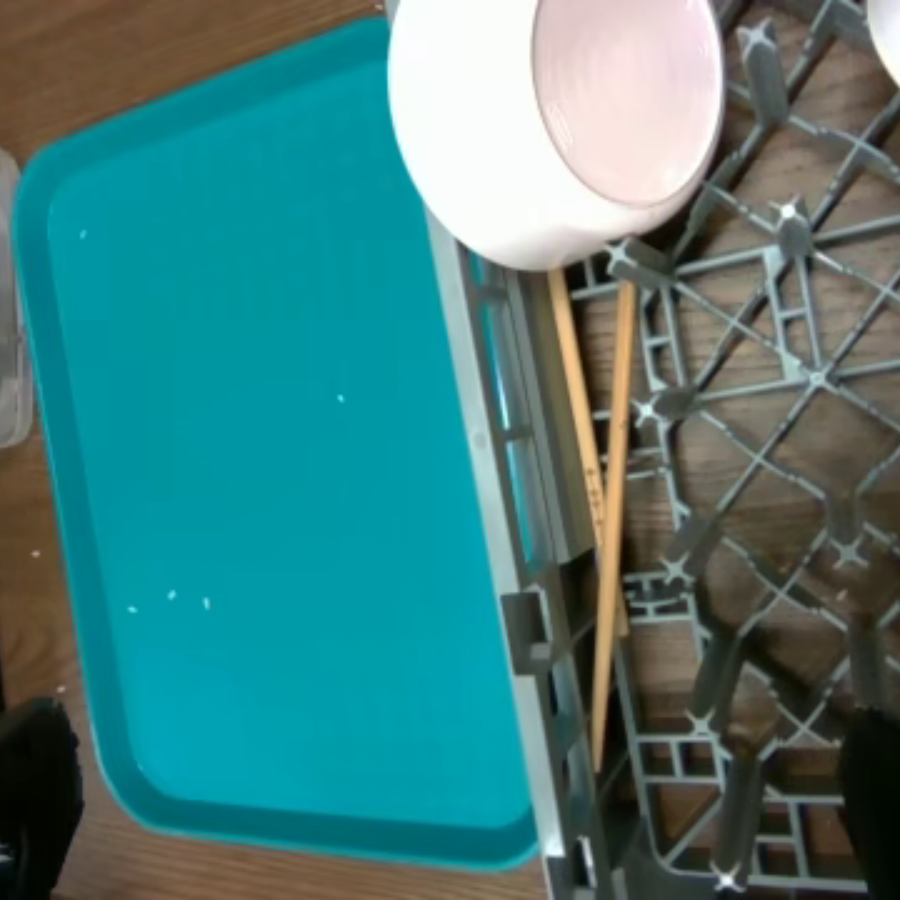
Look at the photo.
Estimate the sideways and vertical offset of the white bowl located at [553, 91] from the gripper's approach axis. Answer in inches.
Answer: right: 1.0 in, up: 2.7 in
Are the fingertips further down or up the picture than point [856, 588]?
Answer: down
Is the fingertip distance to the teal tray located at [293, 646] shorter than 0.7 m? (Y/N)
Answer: Y
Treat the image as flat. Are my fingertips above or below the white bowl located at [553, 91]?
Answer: below
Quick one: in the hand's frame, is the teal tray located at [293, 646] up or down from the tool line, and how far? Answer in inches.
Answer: down: 8.3 in
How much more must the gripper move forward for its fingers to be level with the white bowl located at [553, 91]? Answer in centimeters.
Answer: ~18.2 cm
